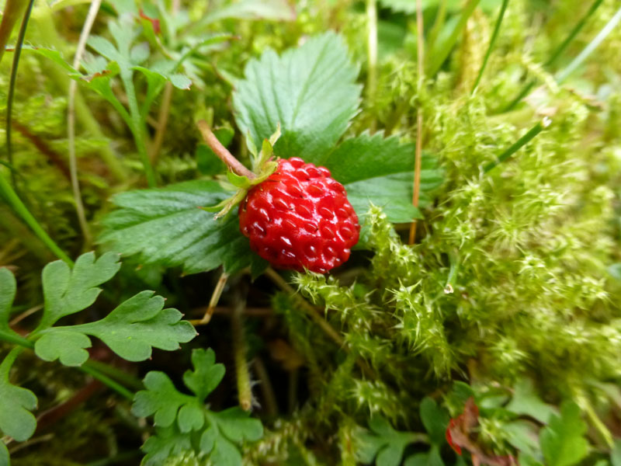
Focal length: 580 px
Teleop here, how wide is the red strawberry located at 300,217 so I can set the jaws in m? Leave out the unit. 0.011
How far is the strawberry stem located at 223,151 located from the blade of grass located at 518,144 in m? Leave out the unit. 0.031
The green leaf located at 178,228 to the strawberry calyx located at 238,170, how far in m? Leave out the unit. 0.009
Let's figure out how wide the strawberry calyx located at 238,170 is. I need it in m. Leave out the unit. 0.011
